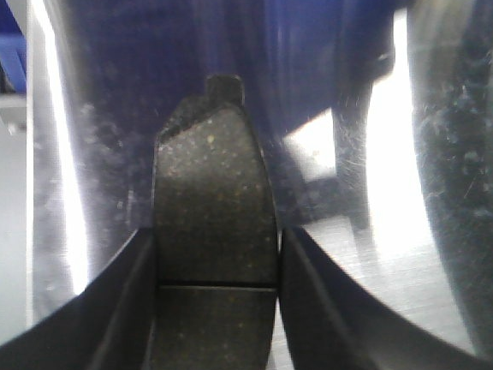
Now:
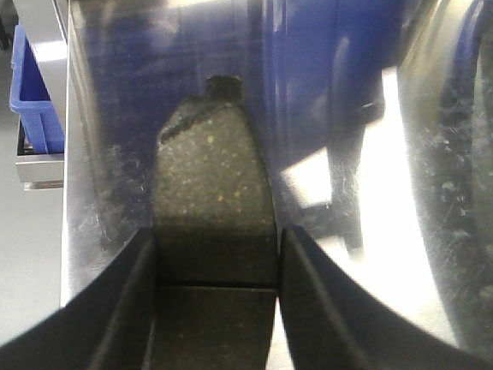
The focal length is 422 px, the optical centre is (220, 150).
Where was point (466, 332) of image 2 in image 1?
[480, 326]
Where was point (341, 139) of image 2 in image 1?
[349, 98]
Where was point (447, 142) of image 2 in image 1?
[473, 102]
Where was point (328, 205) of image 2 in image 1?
[332, 179]
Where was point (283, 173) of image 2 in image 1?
[284, 140]
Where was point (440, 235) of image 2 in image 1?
[458, 213]
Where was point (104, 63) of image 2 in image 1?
[75, 1]
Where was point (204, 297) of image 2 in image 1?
moved
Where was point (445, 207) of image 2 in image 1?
[466, 181]
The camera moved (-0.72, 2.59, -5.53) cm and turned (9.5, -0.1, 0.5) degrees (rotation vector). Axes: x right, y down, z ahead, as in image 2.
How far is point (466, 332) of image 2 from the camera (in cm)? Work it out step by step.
Match in image 1: (480, 326)
Lens distortion: small
Without the rotation = (480, 326) rotated by (-9.5, 0.1, -0.5) degrees = (506, 413)
Parallax in y = 413 - 332 = 81 px
Pixels from centre = 413 - 150 = 263 px
Depth = (focal length * move down - pixels from centre * move ahead) / parallax = (422 * 2.59 - 263 * (-5.53)) / 81 = (1092.98 - (-1454.39)) / 81 = 2547.37 / 81 = 31.4 cm
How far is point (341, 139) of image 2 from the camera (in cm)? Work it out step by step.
Match in image 1: (349, 98)
Lens distortion: small
Without the rotation = (349, 98) rotated by (-9.5, 0.1, -0.5) degrees = (349, 167)
Parallax in y = 167 - 139 = 28 px
Pixels from centre = 167 - 150 = 17 px
Depth = (focal length * move down - pixels from centre * move ahead) / parallax = (422 * 2.59 - 17 * (-5.53)) / 28 = (1092.98 - (-94.01)) / 28 = 1186.99 / 28 = 42.4 cm
